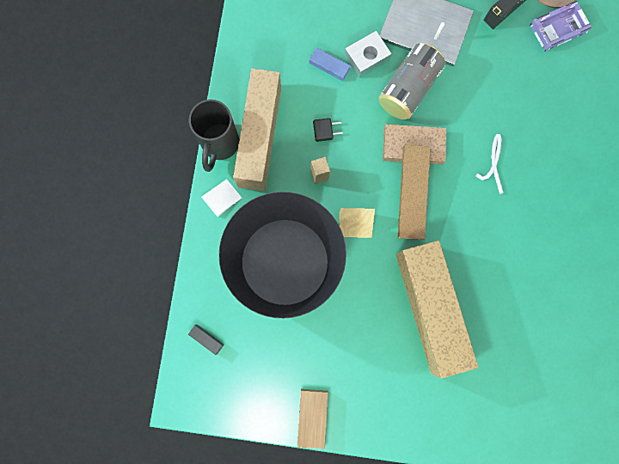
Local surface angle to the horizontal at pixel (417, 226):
9°
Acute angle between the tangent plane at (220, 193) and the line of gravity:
78°
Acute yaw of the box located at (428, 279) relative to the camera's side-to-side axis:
75°
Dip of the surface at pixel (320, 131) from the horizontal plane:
2°
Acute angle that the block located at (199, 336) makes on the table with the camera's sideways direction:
36°
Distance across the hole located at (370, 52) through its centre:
2.6 cm
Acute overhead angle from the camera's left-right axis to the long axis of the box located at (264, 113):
82°
